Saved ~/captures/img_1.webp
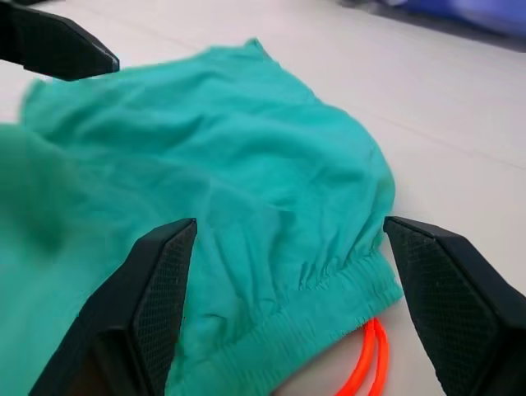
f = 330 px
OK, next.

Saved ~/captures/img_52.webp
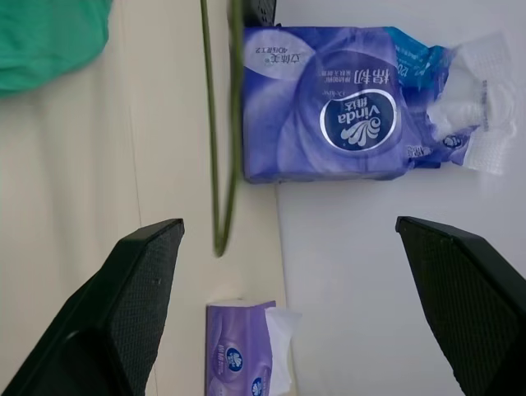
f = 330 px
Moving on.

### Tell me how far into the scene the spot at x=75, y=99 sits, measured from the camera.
23.0 centimeters

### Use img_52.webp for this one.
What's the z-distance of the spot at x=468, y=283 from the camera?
6.9 centimeters

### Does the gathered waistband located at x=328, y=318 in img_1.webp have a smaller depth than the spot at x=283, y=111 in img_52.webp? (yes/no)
yes

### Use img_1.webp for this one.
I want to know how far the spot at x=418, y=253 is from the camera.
8.3 centimeters

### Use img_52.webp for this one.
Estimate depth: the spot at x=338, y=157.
50.9 centimeters

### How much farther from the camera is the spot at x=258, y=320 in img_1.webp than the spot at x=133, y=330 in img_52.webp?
5.8 centimeters

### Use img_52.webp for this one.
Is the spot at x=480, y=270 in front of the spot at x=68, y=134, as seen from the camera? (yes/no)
yes

